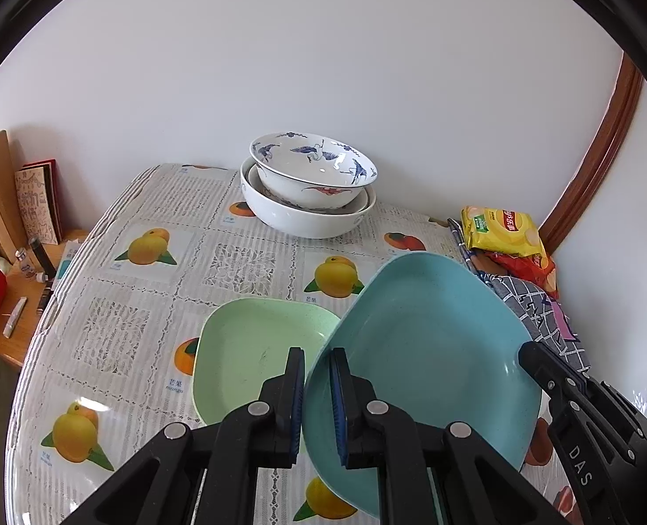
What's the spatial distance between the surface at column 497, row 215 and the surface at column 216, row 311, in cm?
roughly 52.6cm
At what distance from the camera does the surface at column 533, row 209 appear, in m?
roughly 0.554m
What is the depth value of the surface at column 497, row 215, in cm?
roughly 46.3cm
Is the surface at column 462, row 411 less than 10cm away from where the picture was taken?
nope
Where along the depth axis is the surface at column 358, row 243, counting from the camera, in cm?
roughly 40.3cm
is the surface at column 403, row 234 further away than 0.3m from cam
yep
